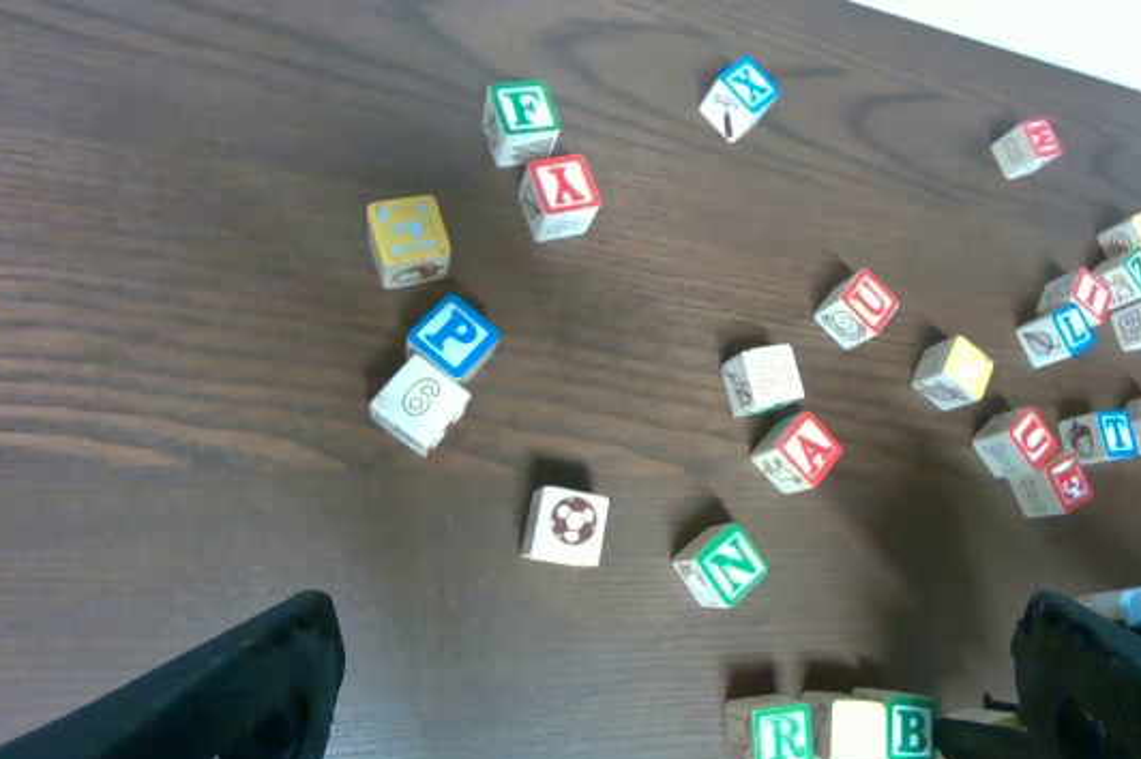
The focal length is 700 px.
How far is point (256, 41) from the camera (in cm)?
34.1
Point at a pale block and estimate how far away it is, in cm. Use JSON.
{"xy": [569, 513], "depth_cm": 30.5}
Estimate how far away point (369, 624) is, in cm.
29.2
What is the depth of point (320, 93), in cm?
34.6
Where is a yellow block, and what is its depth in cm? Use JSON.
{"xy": [406, 228], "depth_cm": 31.1}
